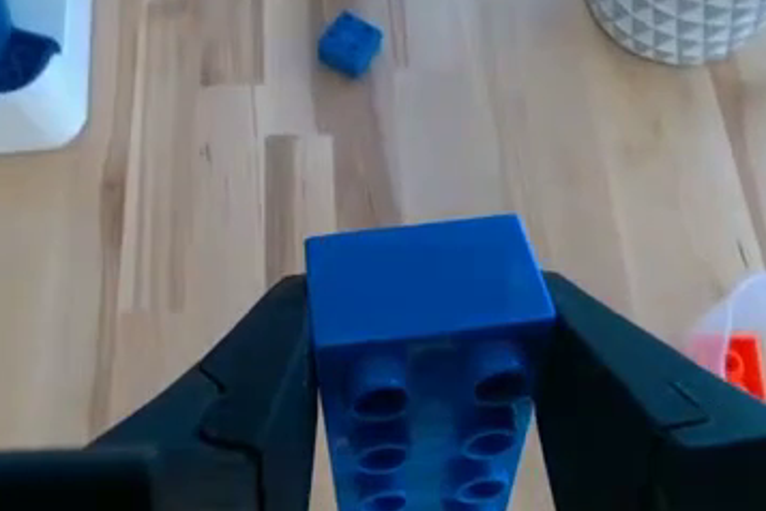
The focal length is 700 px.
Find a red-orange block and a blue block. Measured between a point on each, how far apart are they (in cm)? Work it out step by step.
Red-orange block: at (739, 355), depth: about 39.3 cm
Blue block: at (430, 303), depth: about 8.9 cm
Difference in the image plane: about 22.7 cm
Depth difference = 39.3 - 8.9 = 30.4 cm
Straight-line distance = sqrt(difference in the image plane^2 + depth difference^2) = sqrt(22.7^2 + 30.4^2) = 37.9 cm
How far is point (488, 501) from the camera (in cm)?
11.5
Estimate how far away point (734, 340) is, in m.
0.398
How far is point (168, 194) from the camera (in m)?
0.449
